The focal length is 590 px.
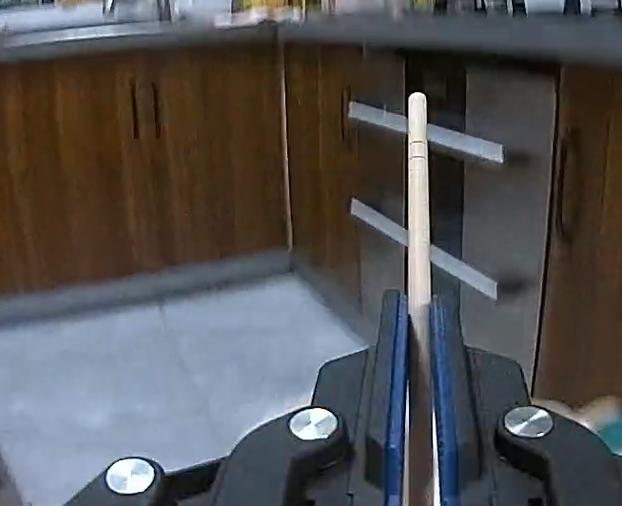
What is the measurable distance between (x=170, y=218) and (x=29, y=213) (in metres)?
0.41

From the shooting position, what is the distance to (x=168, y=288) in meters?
1.71

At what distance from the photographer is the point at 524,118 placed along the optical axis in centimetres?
75.6

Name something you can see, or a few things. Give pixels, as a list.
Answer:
- pale wooden chopstick [418, 193]

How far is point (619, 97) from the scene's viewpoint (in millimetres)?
594

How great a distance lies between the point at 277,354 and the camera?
1462 mm

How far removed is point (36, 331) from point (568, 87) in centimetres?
150.8

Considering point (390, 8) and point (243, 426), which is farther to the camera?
point (390, 8)

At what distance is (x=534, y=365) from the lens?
849 millimetres

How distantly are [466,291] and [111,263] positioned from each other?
1052mm

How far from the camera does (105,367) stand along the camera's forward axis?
141.1 centimetres

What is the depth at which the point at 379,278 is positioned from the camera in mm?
1295

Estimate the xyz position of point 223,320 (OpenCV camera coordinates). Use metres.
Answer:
(-0.245, 0.189, 1.625)

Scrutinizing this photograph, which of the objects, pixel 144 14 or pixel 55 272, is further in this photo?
pixel 144 14

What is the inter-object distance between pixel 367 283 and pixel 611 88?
0.83 meters

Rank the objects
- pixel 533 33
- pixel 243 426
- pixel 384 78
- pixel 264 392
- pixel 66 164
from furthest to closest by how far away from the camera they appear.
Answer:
pixel 66 164, pixel 264 392, pixel 243 426, pixel 384 78, pixel 533 33

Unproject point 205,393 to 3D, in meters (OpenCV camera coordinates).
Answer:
(-0.248, 0.326, 1.320)

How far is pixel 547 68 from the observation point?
0.69 meters
